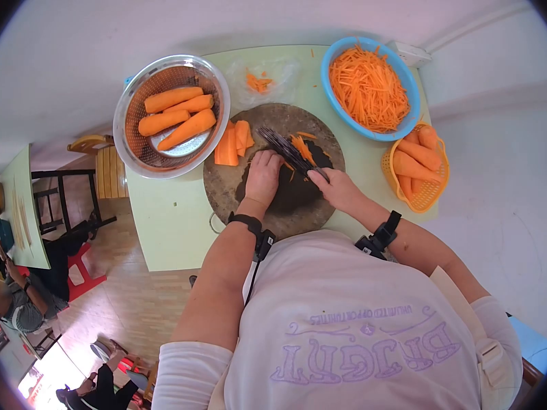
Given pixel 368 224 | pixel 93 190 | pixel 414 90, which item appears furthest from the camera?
pixel 93 190

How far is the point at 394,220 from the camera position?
0.33 meters

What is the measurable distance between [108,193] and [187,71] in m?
0.89

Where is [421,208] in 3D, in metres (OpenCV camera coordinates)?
(0.421, 0.013, 0.491)

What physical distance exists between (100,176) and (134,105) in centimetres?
77.2

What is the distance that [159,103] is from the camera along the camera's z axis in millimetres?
428

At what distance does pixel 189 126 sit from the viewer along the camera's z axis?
0.45m

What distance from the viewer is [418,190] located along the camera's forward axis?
1.775 feet

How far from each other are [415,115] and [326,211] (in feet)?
1.20

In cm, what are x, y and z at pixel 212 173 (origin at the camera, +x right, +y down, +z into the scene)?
(-14.4, -7.3, 47.6)

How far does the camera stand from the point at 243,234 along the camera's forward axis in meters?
0.36

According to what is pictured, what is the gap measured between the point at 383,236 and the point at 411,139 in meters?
0.34

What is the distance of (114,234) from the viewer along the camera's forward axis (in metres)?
1.18

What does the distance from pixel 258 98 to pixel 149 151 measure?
1.016ft

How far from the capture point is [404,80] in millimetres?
426

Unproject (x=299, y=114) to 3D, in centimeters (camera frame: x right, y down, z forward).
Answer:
(6.2, -21.7, 46.6)

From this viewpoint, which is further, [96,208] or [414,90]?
[96,208]

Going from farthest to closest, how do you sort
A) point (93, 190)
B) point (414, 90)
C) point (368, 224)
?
point (93, 190)
point (414, 90)
point (368, 224)

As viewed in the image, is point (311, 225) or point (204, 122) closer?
point (204, 122)

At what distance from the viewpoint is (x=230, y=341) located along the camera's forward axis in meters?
0.19

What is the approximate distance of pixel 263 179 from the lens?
1.407ft

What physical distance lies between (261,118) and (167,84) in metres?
0.28
